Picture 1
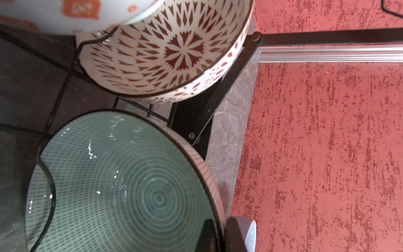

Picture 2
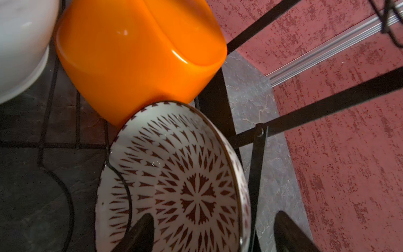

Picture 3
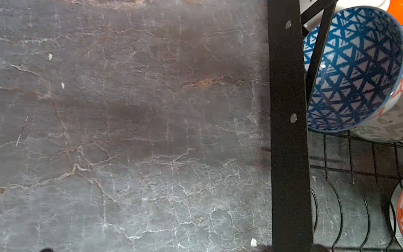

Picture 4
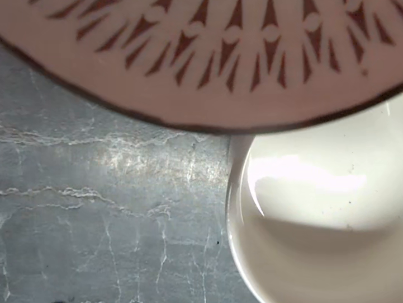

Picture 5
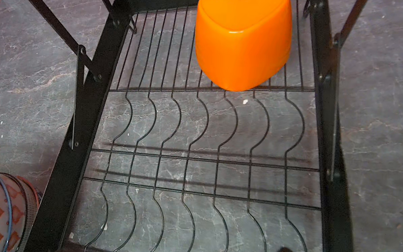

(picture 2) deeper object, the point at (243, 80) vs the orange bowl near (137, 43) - the point at (243, 80)
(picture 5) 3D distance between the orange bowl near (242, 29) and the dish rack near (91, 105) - 20.5 cm
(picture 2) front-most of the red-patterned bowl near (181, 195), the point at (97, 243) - the point at (97, 243)
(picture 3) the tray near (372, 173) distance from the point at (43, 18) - 38.7 cm
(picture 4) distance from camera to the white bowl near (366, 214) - 18.4 cm
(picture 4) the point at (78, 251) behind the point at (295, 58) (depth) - 12.9 cm
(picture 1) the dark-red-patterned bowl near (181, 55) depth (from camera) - 16.1 cm
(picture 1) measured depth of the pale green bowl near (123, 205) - 15.0 cm
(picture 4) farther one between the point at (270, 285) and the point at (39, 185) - the point at (39, 185)
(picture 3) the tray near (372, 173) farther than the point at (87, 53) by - 7.0 cm
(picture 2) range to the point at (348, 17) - 42.9 cm
